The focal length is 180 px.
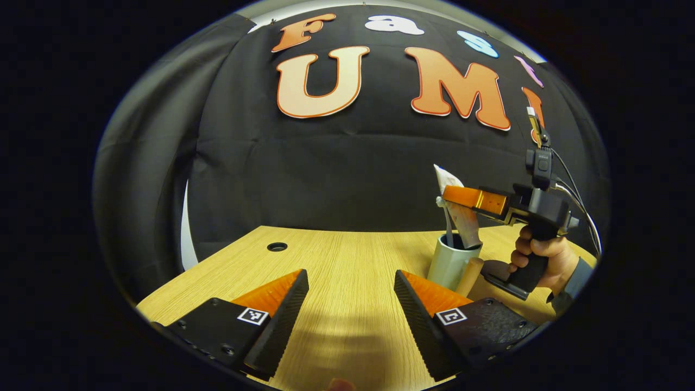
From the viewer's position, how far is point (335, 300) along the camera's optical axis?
0.789 ft

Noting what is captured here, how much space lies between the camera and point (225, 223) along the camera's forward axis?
49.3cm

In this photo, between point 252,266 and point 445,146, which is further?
point 445,146

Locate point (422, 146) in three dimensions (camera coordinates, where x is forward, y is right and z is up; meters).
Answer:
(0.438, 0.212, 0.172)

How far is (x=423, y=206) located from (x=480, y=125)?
1.201ft

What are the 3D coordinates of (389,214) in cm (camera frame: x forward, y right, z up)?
(51.3, 12.8, -5.1)

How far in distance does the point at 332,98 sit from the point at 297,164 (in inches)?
9.98

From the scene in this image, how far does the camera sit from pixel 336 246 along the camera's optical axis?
17.67 inches

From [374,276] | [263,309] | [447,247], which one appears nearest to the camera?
[263,309]

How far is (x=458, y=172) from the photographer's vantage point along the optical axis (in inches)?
17.48

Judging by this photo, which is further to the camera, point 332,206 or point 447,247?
point 332,206

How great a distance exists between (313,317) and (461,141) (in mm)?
598

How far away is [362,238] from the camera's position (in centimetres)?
50.0

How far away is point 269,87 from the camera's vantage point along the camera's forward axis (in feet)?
1.432

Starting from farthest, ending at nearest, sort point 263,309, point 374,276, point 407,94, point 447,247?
1. point 407,94
2. point 374,276
3. point 447,247
4. point 263,309

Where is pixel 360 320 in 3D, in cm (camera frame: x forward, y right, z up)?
(19.3, 2.0, -19.8)

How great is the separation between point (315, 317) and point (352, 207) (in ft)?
1.215

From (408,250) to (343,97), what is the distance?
513 mm

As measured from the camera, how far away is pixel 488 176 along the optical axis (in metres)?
0.426

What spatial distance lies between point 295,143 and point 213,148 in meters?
0.277

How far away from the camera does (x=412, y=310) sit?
3.49 inches

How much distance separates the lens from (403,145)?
0.445 metres
